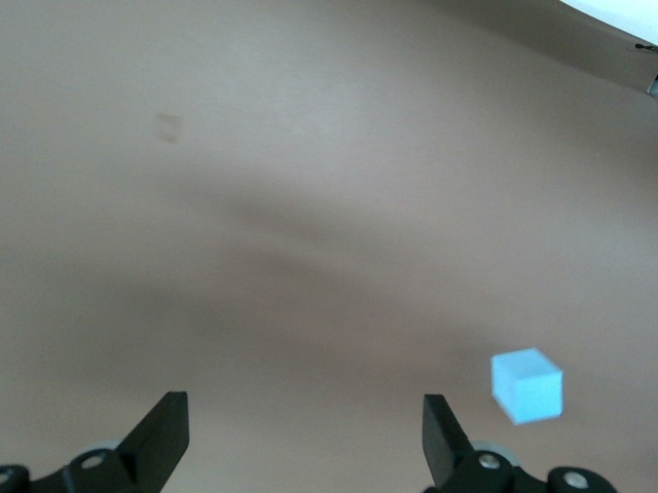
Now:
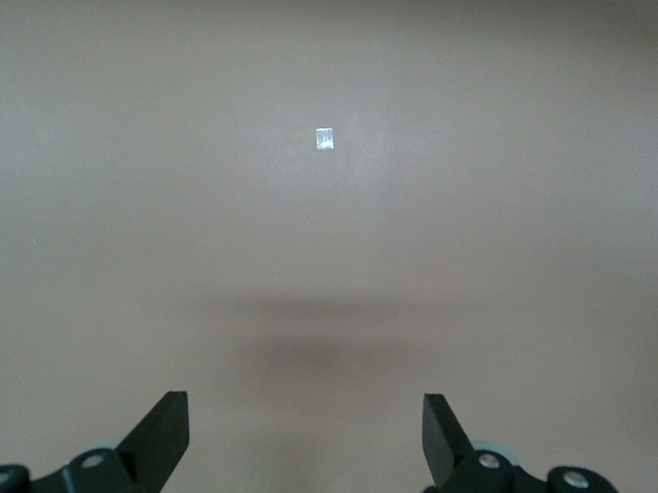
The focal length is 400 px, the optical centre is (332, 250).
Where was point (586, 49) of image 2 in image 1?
[517, 130]
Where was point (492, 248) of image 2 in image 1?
[342, 323]
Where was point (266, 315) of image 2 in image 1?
[39, 331]
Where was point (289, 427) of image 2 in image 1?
[45, 463]
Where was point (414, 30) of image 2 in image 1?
[323, 26]
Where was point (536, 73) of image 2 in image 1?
[454, 137]
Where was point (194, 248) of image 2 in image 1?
out of view
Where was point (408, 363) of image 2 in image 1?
[210, 422]
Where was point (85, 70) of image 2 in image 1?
out of view
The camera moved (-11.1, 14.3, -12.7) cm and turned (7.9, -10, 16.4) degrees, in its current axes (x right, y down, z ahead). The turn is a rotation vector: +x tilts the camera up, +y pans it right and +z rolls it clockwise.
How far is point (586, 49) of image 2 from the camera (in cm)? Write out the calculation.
Same point in image 1: (517, 130)
Lens distortion: small
Without the rotation = (517, 130) rotated by (-7.9, 10, -16.4) degrees = (561, 120)
Shift in y = 120 - 49 = 71 px
Pixels from centre = 120 - 250 = -130 px
Depth = (focal length × move down - pixels from centre × move ahead) / shift = (400 × 14.3 - (-130) × (-12.7)) / 71 = (5720 - 1651) / 71 = 4069 / 71 = 57.3 cm
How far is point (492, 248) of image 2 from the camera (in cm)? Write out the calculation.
Same point in image 1: (342, 323)
Lens distortion: small
Without the rotation = (342, 323) rotated by (-7.9, 10, -16.4) degrees = (444, 367)
Shift in y = 367 - 248 = 119 px
Pixels from centre = 367 - 250 = 117 px
Depth = (focal length × move down - pixels from centre × move ahead) / shift = (400 × 14.3 - 117 × (-12.7)) / 119 = (5720 - (-1485.9)) / 119 = 7205.9 / 119 = 60.6 cm
